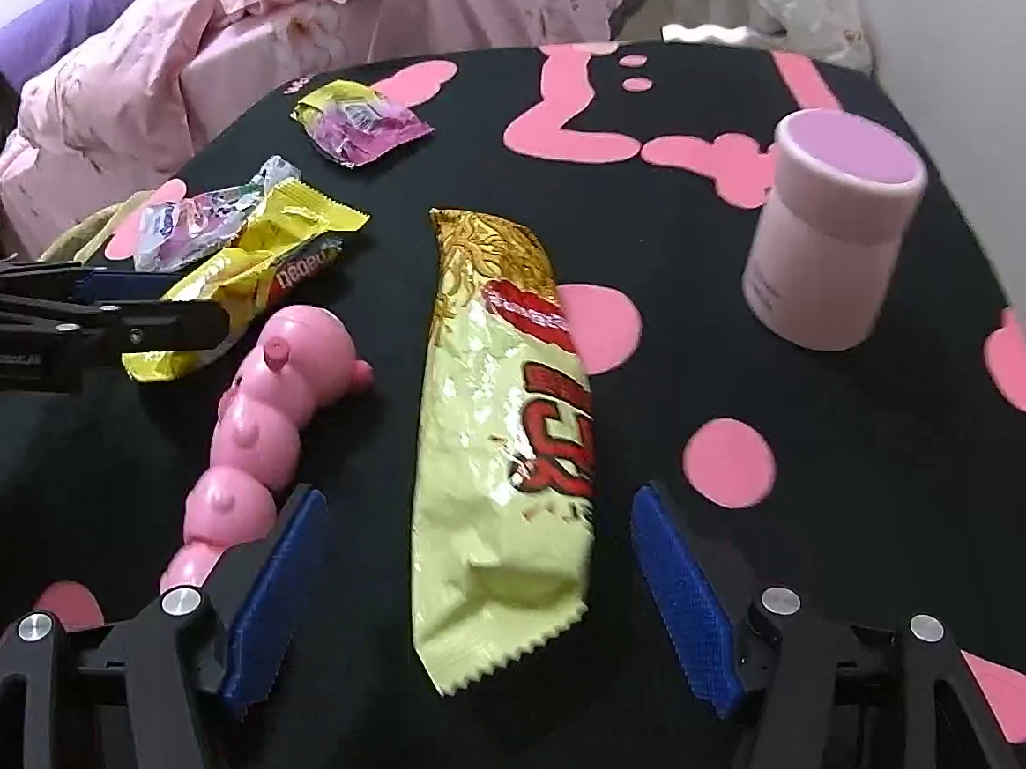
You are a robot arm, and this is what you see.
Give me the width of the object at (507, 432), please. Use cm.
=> 4.2 centimeters
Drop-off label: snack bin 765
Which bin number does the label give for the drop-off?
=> Bin 765
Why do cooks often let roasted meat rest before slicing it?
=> Resting helps the meat keep more of its juices when it is cut.
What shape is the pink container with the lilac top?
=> Roughly a cylinder
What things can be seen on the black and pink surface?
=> Snack wrappers, a pink segmented toy, a pink container
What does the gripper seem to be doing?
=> It seems to be lining up to pick up the pale yellow packet between its jaws.
